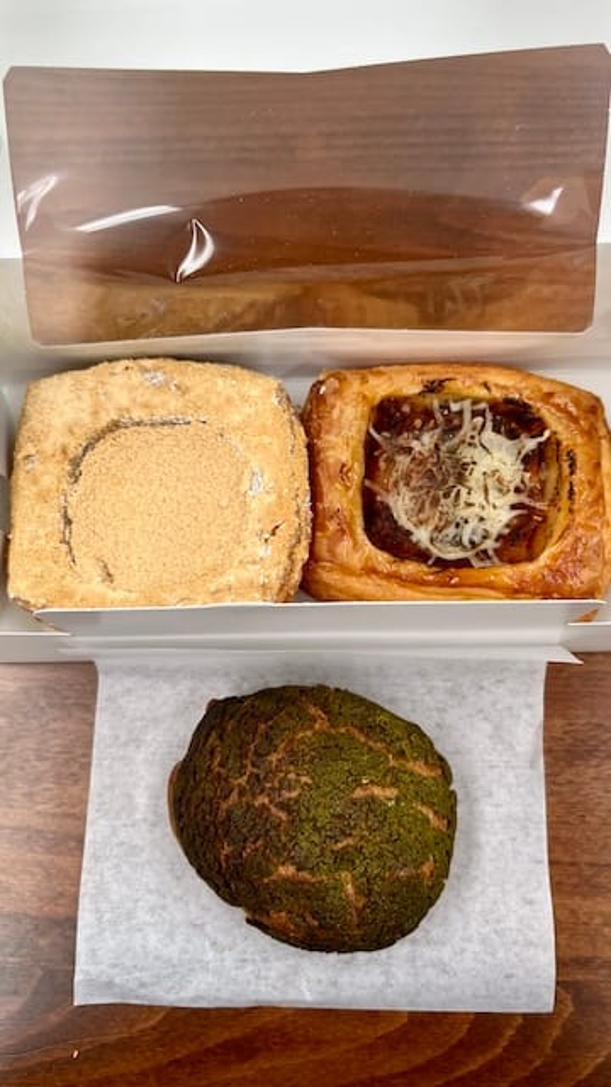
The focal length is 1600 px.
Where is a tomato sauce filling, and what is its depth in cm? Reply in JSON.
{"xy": [445, 476], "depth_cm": 56.3}
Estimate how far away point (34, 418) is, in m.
0.547
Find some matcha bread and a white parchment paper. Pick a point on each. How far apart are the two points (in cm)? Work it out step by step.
Matcha bread: pixel (316, 816), depth ≈ 52.8 cm
White parchment paper: pixel (238, 958), depth ≈ 56.2 cm
Gap across the image ≈ 6.2 cm
Depth gap = 56.2 − 52.8 = 3.4 cm
Total distance = √(gap across the image² + depth gap²) = √(6.2² + 3.4²) = 7.1 cm
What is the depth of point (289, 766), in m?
0.534
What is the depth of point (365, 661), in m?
0.577
